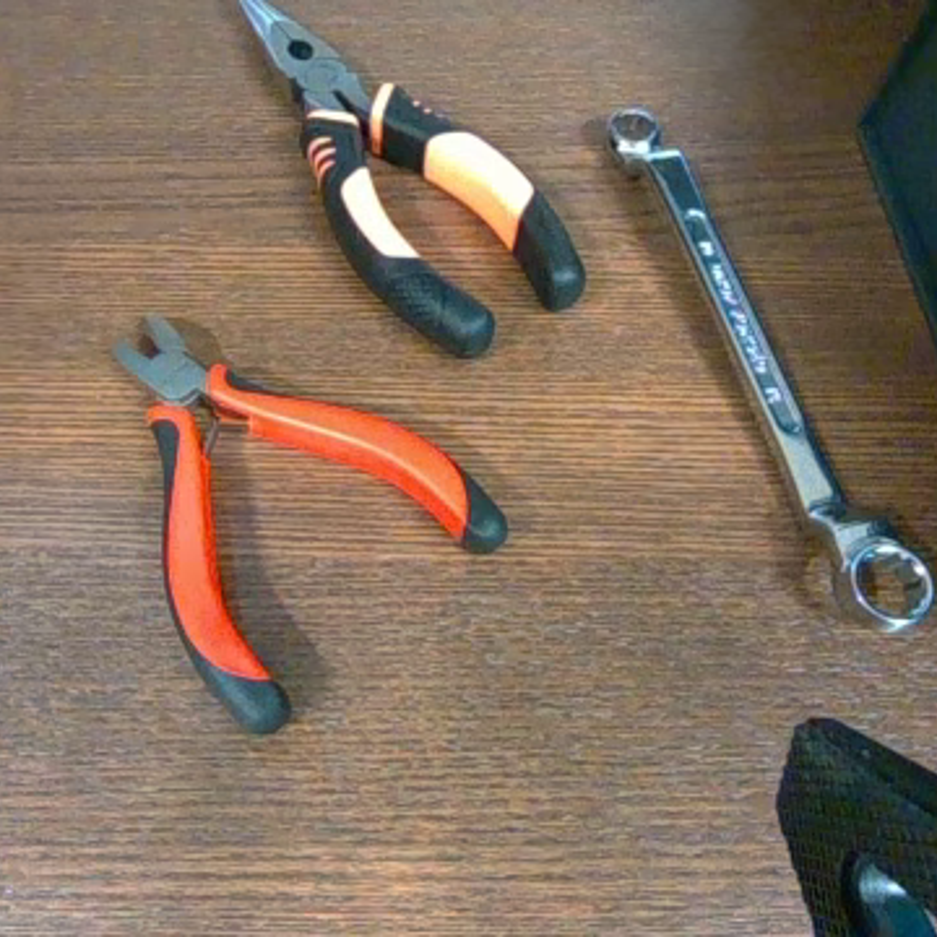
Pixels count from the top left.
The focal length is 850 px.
If you guide a person sharing the camera's view toward the red cutters by clock directions, with 12 straight ahead, is it closer to 9 o'clock or 3 o'clock?
=> 9 o'clock
If this photo were rotated 180 degrees, would the red cutters end up left of centre?
=> no
